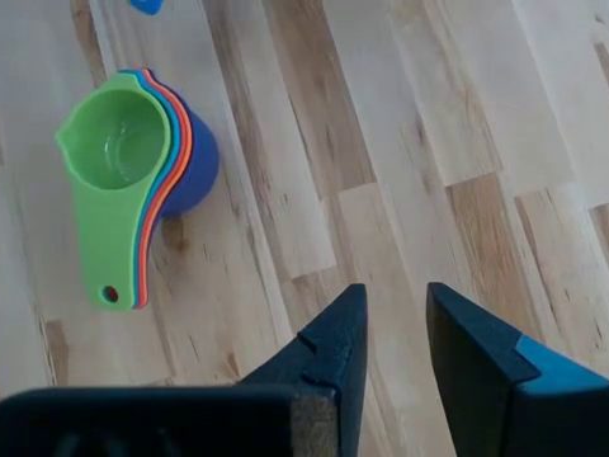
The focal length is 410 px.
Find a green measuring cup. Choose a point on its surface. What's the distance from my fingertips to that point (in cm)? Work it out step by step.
Where the fingertips would meet: at (401, 299), depth ≈ 10.9 cm
Green measuring cup: at (113, 139), depth ≈ 26.1 cm
Ahead = object depth − fingertip depth = 26.1 − 10.9 = 15.2 cm
Right of the fingertips ≈ -17.0 cm
Down from the fingertips ≈ -7.7 cm
Total distance = √(ahead² + right² + down²) = √(15.2² + (-17.0)² + (-7.7)²) = 24.1 cm
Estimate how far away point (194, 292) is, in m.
0.30
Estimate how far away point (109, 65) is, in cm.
31.7
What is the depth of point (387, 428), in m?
0.28
